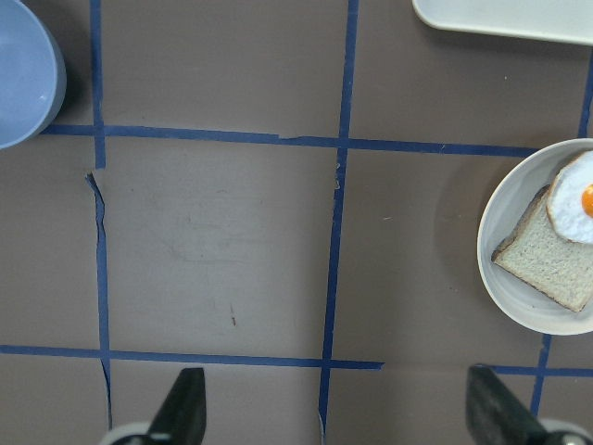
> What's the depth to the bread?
43.6 cm
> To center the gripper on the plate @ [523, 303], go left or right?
right
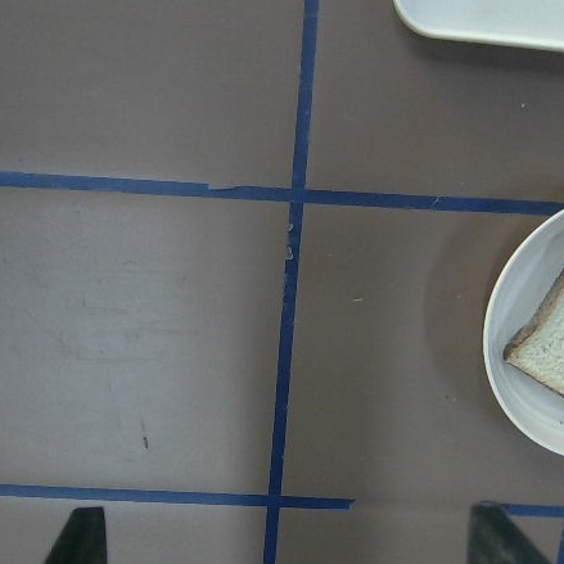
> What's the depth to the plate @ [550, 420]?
45.5 cm
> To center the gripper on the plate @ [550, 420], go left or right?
right
